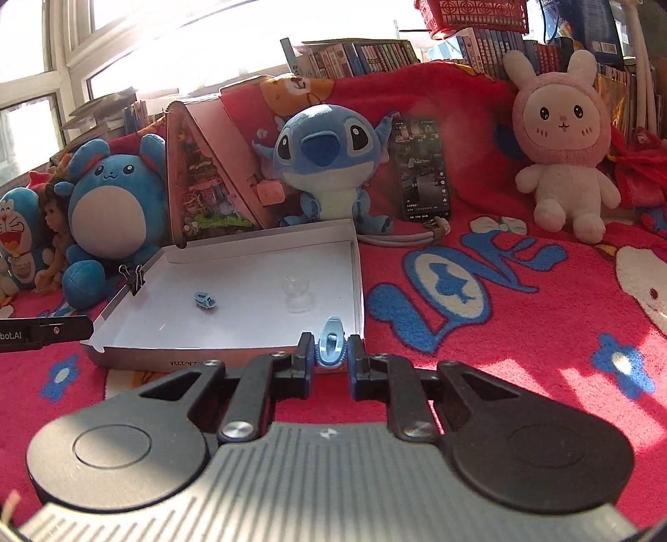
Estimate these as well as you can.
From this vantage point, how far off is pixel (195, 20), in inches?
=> Estimated at 21.4 in.
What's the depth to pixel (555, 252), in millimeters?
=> About 313 mm.
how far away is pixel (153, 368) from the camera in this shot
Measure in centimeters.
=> That's 25.2 cm.
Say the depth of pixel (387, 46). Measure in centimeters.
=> That's 44.1 cm.
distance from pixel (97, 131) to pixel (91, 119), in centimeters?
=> roughly 11.1 cm
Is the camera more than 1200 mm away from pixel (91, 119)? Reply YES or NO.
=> NO
